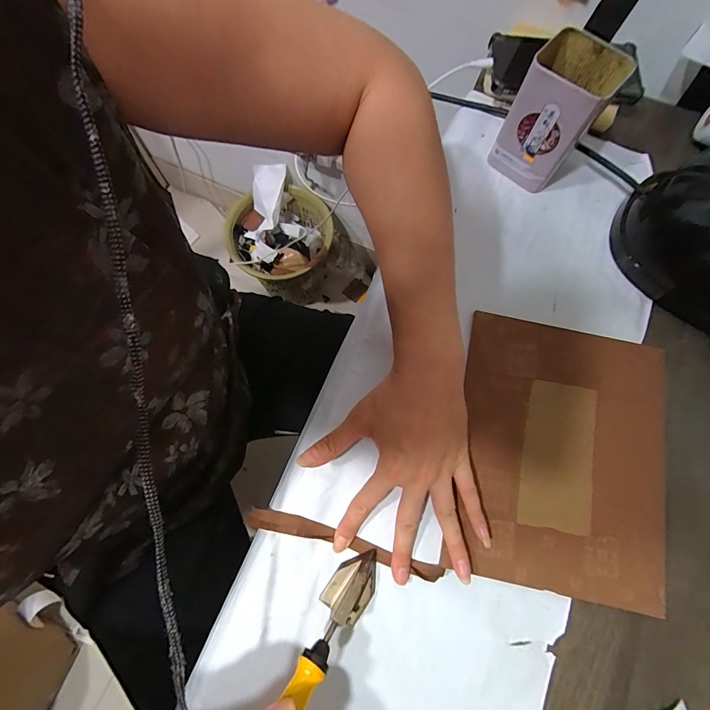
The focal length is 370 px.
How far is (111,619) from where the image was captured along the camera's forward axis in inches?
15.25

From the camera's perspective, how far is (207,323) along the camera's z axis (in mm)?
299

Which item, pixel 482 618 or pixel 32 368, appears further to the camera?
pixel 482 618

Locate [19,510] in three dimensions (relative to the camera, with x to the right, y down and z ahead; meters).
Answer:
(-0.192, 0.088, 0.214)

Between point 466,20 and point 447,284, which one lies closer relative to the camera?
point 447,284

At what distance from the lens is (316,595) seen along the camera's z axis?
309 millimetres

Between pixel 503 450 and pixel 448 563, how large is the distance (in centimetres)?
10.6

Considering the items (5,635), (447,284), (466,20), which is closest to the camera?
(447,284)

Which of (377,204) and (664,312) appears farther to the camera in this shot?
(664,312)

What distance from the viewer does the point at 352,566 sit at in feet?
1.019

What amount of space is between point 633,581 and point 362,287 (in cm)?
97.0

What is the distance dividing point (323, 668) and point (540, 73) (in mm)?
485

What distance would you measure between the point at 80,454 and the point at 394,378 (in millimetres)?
216

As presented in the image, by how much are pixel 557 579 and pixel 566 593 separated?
0.041 feet

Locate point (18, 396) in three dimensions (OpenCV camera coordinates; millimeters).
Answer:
(-176, 21, 196)

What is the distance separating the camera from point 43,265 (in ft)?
0.627

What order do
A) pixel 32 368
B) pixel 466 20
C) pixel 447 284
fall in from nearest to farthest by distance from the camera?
pixel 32 368 < pixel 447 284 < pixel 466 20

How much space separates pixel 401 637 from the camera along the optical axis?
0.989 ft

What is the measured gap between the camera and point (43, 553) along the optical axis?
237 millimetres

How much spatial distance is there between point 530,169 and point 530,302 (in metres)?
0.142

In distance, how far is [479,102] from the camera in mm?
441

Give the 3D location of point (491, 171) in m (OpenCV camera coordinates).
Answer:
(0.153, -0.206, 0.420)

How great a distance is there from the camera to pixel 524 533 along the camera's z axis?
0.319m
